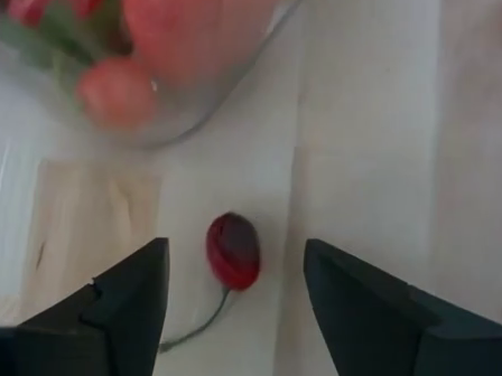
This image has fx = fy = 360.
The thin stem near x=214, y=316 - up or down from the tool axis in the wrist image? Tell me briefly.
Direction: down.
